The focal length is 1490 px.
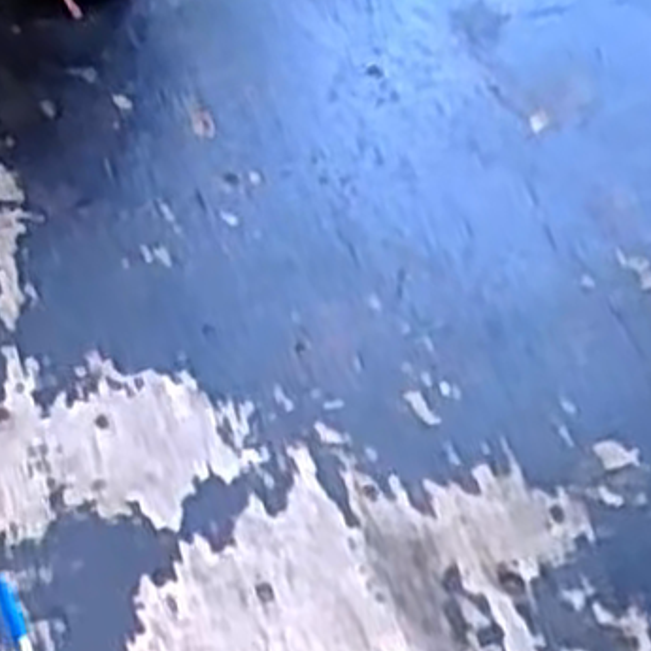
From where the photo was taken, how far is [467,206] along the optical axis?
0.50m

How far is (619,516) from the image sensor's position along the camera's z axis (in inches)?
17.07

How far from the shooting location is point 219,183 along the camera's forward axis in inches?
19.14

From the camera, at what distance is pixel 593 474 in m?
0.44

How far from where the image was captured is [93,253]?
0.46 meters

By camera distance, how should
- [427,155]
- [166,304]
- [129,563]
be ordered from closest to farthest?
[129,563] < [166,304] < [427,155]

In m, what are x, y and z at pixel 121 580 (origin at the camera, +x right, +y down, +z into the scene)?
(-0.053, 0.066, 0.393)

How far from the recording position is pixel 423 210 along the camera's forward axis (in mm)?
495

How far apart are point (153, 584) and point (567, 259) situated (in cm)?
17.8

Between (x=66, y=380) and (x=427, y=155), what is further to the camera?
(x=427, y=155)

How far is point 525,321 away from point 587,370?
0.02 meters

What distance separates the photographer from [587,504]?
43.4 centimetres

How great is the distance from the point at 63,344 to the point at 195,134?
3.90 inches

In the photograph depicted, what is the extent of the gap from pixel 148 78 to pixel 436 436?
167 mm

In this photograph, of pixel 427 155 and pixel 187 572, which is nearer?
pixel 187 572

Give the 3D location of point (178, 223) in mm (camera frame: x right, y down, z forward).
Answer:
(-47, -33, 478)

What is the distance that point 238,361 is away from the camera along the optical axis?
446mm

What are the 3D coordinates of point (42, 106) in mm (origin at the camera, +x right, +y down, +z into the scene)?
(-97, -75, 503)

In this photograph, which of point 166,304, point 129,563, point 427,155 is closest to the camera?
point 129,563

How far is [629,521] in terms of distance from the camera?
0.43 meters

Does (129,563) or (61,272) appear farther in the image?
(61,272)

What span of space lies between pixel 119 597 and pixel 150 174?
154 mm

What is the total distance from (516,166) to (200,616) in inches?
7.83
